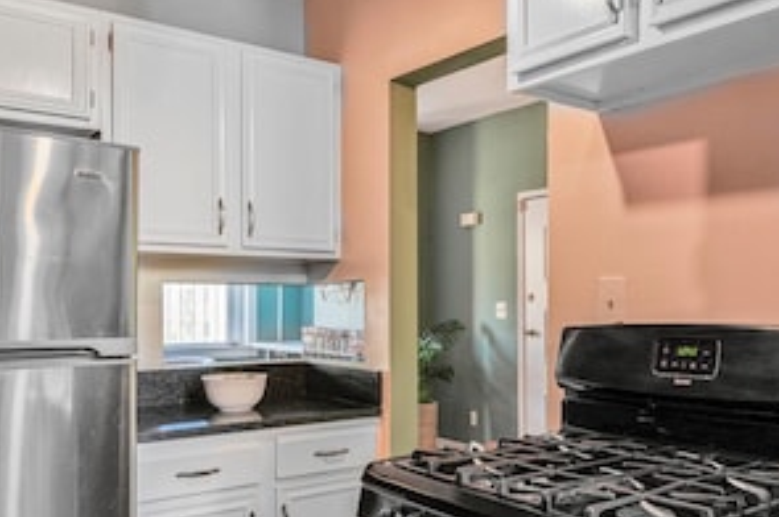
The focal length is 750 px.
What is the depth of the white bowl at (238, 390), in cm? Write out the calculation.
Endpoints: (202, 385), (266, 385)
True size ≈ 22.8 cm
Size in the image = 266 - 202 = 64 px
Depth = focal length · true size / size in the image = 750 · 22.8 / 64 = 267.2 cm
